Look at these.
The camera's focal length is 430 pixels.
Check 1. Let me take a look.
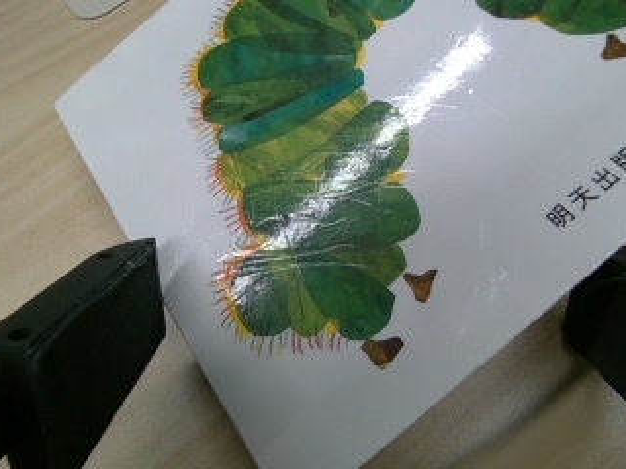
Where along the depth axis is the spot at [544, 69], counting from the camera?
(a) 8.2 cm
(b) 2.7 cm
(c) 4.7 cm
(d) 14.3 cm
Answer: a
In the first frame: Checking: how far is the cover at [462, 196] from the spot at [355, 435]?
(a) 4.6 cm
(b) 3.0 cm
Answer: a
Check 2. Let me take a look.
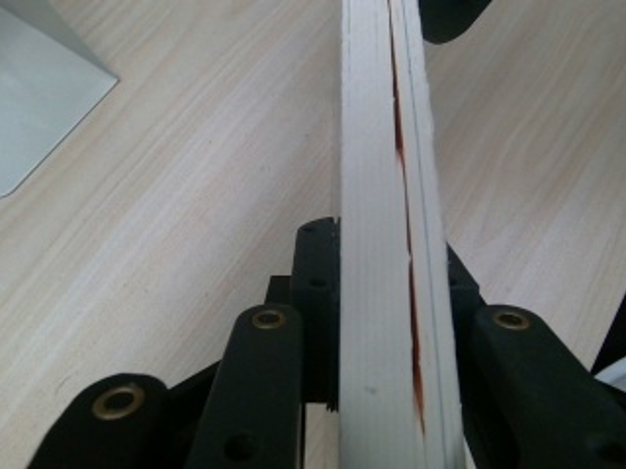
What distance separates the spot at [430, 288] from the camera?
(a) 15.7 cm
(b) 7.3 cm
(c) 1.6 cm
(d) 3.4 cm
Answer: b
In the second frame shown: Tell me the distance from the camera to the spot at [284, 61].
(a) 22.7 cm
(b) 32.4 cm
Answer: a
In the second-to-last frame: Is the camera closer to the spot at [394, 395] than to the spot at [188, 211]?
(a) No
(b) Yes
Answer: b
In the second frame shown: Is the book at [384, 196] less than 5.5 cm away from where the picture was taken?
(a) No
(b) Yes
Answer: a
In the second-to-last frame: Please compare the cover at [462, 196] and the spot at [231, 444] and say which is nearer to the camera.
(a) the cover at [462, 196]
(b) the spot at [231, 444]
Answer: a
